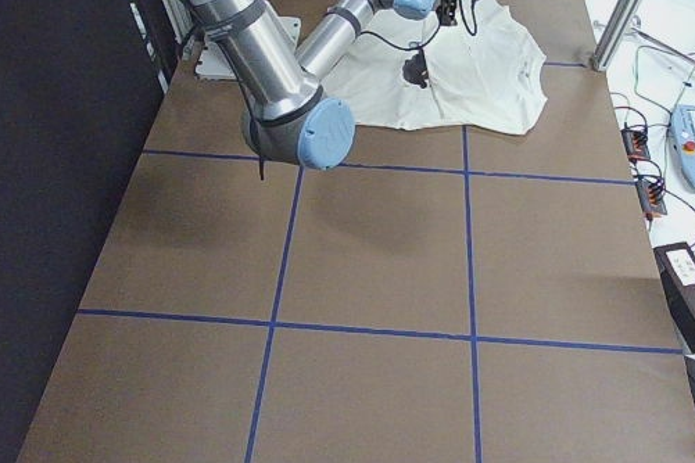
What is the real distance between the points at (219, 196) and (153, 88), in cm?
42.2
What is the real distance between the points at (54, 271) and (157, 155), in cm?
35.8
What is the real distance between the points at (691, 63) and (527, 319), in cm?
108.1
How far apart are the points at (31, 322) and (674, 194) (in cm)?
148.4
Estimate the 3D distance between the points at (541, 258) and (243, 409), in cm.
67.4
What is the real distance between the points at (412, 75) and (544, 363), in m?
0.81
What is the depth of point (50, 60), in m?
0.95
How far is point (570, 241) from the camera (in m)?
1.13
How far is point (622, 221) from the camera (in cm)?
115.8
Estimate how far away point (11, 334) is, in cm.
91.4
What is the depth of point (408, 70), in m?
1.45
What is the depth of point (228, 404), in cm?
93.8
